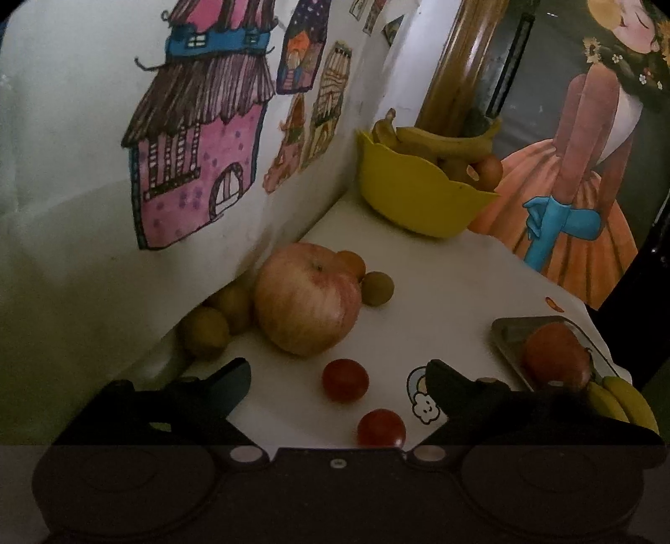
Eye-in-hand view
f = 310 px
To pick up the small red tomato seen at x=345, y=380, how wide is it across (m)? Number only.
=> 0.026
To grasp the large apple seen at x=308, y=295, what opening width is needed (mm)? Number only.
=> 61
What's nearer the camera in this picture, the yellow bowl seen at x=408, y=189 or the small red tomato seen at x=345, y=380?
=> small red tomato
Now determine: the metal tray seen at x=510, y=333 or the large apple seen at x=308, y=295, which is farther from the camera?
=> metal tray
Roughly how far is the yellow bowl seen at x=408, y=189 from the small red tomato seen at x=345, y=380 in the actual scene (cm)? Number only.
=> 26.5
